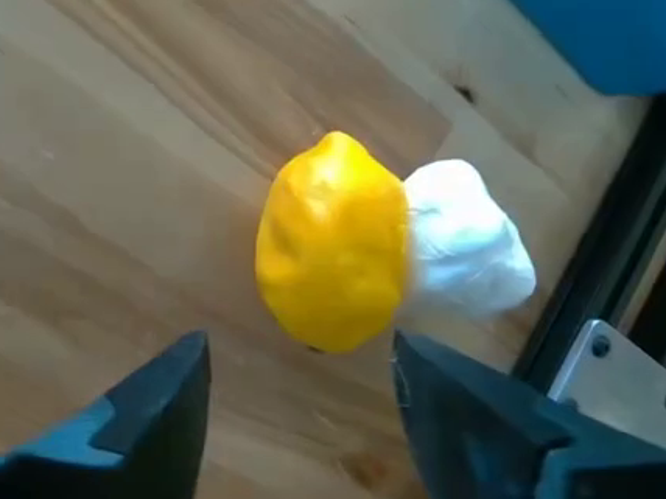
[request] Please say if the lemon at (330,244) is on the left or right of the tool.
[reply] right
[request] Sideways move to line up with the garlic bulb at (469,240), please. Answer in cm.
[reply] right: 6.0 centimeters
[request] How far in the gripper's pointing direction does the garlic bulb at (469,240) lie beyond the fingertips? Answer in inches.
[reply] around 2.8 inches
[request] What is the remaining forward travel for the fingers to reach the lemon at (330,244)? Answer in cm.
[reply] around 5.5 centimeters
